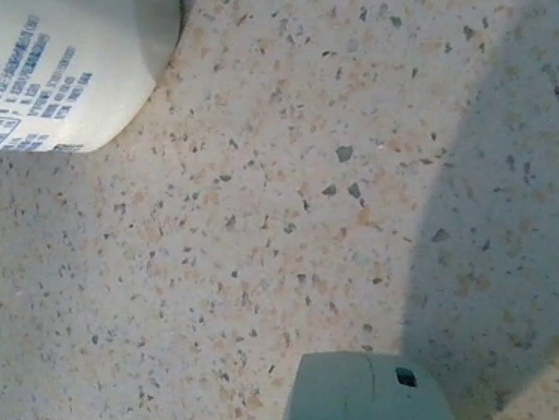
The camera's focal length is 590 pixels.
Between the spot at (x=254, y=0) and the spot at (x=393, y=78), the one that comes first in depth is the spot at (x=393, y=78).
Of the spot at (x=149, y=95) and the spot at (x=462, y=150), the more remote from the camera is the spot at (x=149, y=95).
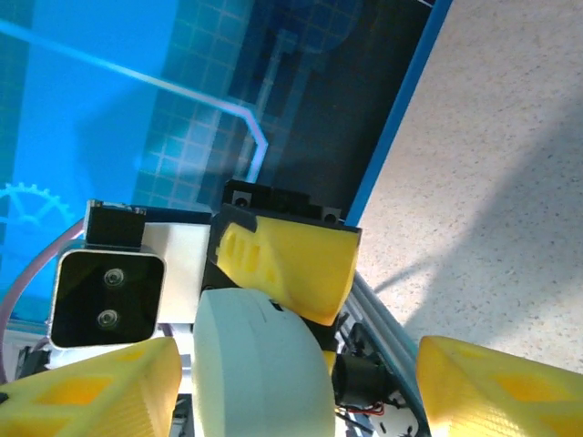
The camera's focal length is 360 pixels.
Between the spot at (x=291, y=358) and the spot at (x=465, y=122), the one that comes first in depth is the spot at (x=291, y=358).
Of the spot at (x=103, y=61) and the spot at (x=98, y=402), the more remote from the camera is the spot at (x=103, y=61).
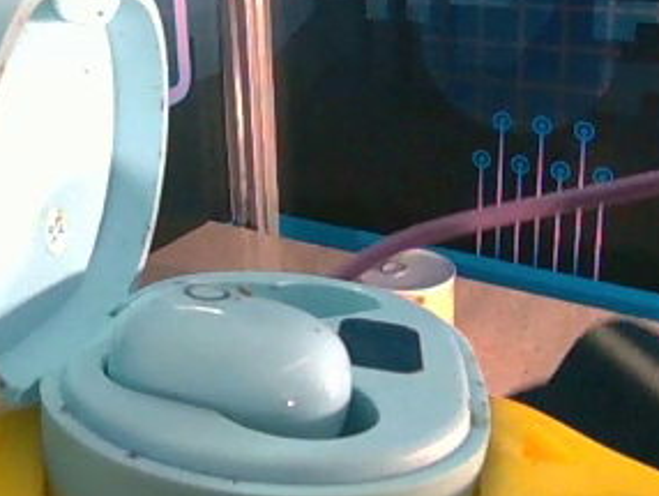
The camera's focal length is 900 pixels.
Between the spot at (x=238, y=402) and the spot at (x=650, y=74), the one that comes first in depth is the spot at (x=238, y=402).
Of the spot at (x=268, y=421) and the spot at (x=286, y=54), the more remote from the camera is the spot at (x=286, y=54).
